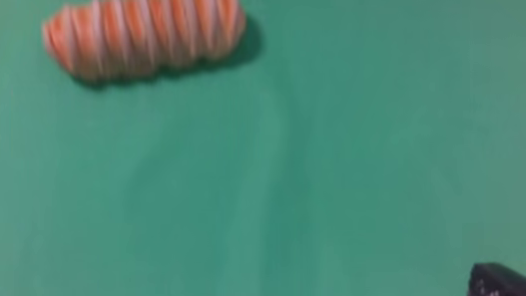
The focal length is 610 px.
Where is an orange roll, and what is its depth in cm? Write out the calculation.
Position in the image: (143, 30)
Edges: (46, 48), (246, 19)
Apparent span = √((246 − 46)² + (48 − 19)²) = 202 px
True span ≈ 14.3 cm
Depth = focal length × true span / apparent span = 610 × 14.3 / 202 = 43.2 cm
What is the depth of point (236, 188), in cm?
40.4
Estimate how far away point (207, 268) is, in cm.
37.3
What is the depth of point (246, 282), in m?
0.368
